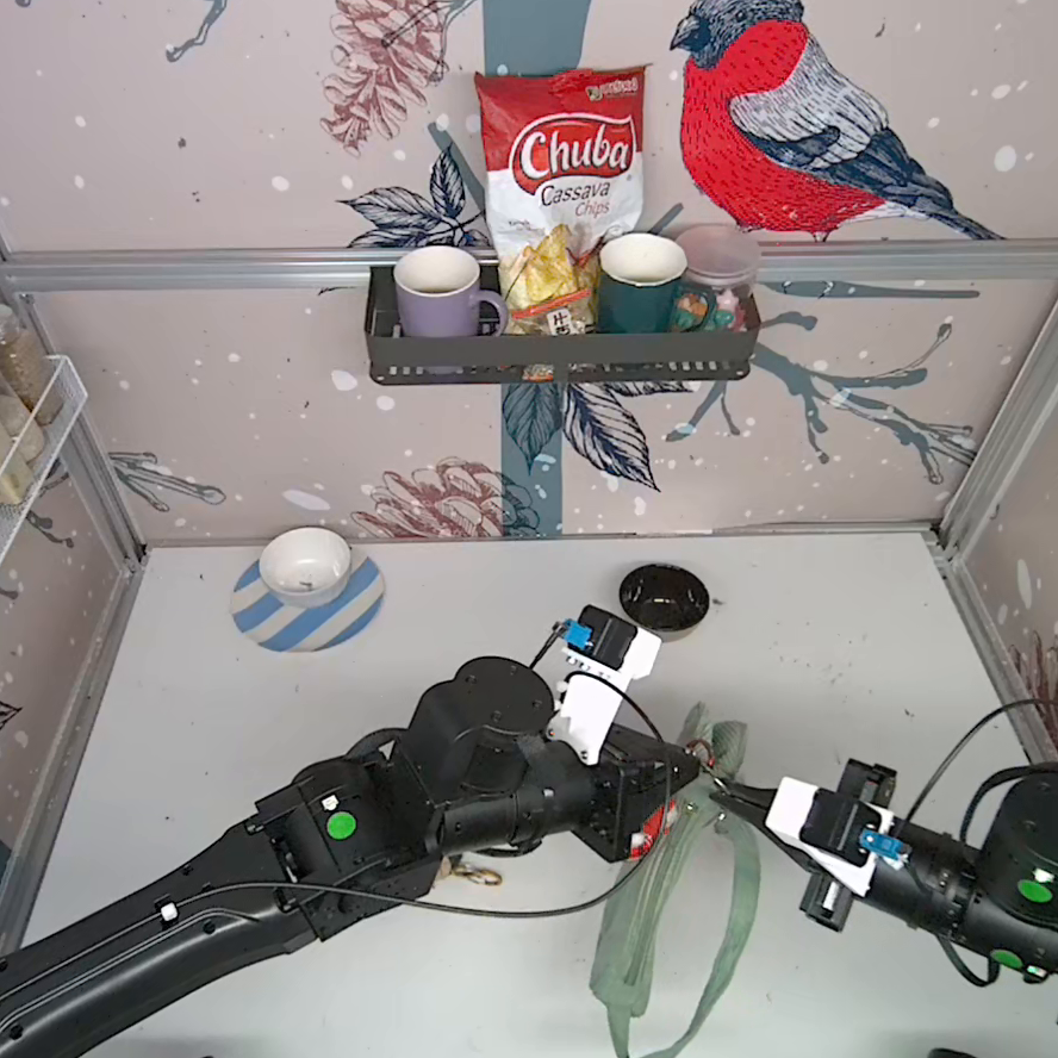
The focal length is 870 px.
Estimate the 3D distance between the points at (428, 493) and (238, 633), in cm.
32.5
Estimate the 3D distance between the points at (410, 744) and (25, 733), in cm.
75.2
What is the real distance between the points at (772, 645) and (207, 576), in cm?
76.8
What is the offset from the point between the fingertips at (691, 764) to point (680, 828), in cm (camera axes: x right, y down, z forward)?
-0.2, 5.2, 2.8
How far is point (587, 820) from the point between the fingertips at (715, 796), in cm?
9.9
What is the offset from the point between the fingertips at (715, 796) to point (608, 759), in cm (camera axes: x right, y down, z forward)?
-7.9, -3.5, -5.9
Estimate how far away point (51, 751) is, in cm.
107.6
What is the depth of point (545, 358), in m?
0.88
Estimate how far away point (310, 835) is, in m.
0.46
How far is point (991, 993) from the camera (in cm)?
84.9
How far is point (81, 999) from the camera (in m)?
0.41
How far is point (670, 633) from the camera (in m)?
1.09
